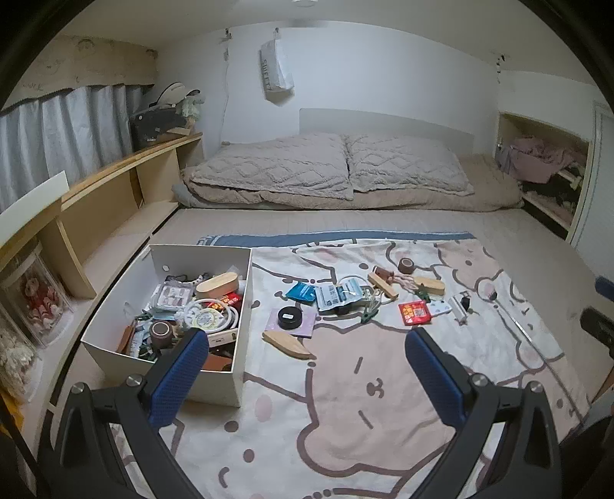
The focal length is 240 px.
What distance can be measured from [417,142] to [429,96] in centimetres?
37.5

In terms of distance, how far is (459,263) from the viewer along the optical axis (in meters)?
0.603

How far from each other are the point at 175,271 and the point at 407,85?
144.2 cm

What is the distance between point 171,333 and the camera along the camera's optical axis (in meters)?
0.325

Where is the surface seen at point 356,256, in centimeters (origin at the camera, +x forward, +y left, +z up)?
(62.7, -13.9, 1.9)

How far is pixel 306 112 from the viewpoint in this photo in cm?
107.9

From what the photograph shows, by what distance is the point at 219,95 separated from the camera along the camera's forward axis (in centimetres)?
98.8

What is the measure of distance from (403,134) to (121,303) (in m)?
1.461

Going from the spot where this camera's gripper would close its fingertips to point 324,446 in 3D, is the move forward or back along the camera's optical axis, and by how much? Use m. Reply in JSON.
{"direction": "forward", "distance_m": 0.128}

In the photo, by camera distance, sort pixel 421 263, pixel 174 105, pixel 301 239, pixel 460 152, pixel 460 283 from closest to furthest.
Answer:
pixel 460 283 → pixel 421 263 → pixel 301 239 → pixel 174 105 → pixel 460 152

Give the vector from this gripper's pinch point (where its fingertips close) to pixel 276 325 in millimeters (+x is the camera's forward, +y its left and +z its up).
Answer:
(327, 56, -89)

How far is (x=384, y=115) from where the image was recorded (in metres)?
1.078

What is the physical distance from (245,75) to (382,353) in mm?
1362

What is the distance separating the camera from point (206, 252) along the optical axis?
499 mm

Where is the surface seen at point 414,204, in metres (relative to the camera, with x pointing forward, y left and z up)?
(0.962, -0.494, 0.264)

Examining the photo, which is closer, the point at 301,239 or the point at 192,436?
the point at 192,436

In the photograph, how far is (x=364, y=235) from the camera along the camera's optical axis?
74.9 cm

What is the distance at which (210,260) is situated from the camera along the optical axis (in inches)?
20.03

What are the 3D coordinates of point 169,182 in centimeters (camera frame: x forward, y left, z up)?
(93.2, 63.6, 38.0)

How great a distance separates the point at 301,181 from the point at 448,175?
0.733 m

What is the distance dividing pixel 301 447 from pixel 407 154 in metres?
1.178

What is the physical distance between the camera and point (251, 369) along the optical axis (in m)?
0.373

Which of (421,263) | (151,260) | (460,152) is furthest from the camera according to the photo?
(460,152)

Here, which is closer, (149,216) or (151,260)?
(151,260)

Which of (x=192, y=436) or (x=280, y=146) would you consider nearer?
(x=192, y=436)

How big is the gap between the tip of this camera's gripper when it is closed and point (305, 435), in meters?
0.256

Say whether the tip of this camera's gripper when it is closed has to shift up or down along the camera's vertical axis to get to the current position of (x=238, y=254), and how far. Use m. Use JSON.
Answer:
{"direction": "up", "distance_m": 0.054}
